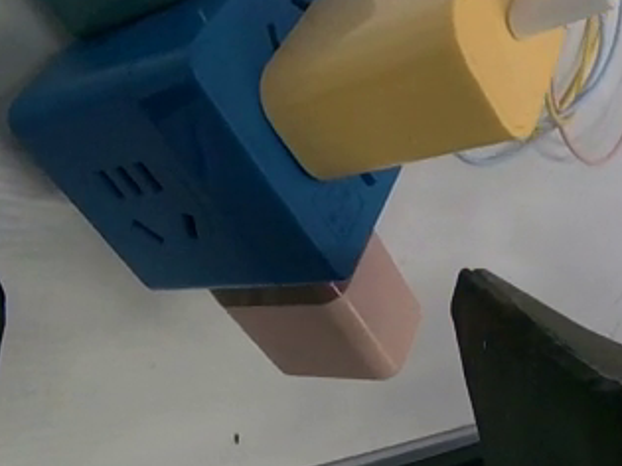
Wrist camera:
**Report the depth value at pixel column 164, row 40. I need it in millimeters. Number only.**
136

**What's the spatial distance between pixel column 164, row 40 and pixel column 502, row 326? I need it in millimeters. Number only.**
76

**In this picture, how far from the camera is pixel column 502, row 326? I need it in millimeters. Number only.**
125

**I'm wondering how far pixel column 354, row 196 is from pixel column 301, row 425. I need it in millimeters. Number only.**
191

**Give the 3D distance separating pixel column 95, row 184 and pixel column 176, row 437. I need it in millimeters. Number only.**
139

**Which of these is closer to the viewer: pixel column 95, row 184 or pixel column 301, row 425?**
pixel column 95, row 184

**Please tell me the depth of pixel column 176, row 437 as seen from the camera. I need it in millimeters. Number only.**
275

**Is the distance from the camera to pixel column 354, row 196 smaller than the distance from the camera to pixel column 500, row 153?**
yes

